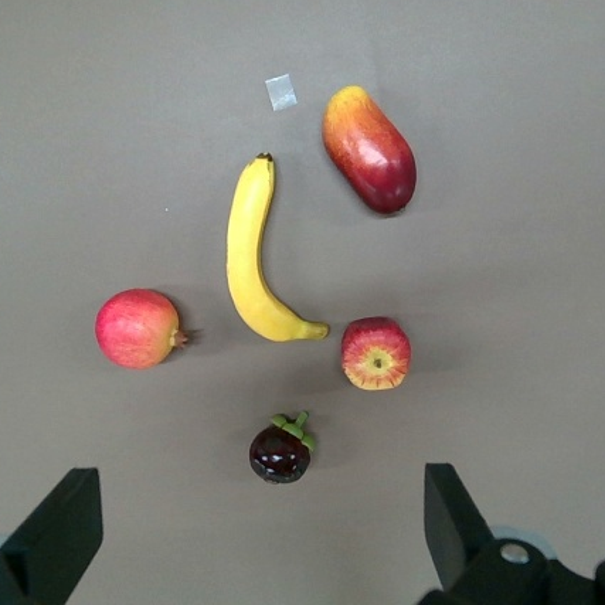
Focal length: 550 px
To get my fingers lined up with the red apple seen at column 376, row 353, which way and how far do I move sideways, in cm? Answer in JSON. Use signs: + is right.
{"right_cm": 7.9}
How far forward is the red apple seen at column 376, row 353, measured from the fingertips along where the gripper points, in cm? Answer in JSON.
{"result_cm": 33.8}
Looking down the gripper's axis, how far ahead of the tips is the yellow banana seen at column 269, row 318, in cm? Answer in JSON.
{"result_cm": 37.0}
